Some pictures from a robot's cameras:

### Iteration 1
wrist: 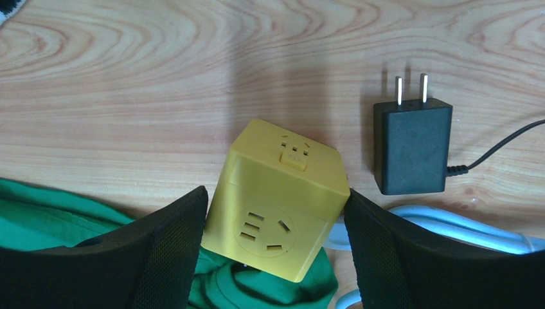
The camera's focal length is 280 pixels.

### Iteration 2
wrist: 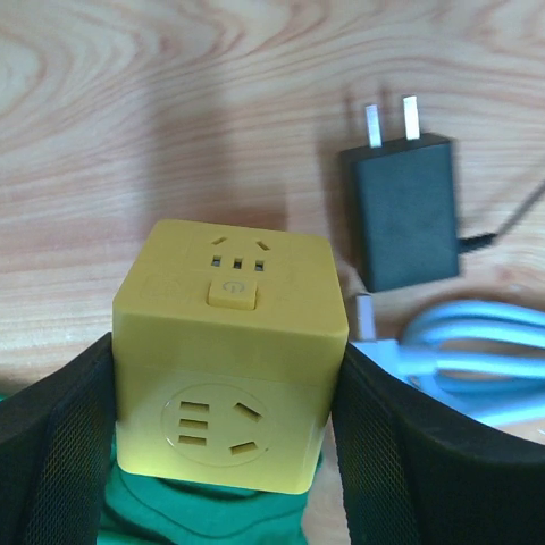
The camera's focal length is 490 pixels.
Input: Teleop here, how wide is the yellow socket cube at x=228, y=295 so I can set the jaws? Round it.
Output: approx. 0.06 m
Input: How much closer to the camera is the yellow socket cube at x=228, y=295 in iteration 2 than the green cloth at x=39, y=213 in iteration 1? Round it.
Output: 0.09 m
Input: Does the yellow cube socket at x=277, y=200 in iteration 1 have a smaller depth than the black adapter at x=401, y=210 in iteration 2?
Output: yep
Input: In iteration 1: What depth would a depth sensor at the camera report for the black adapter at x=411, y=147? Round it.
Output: approx. 0.15 m
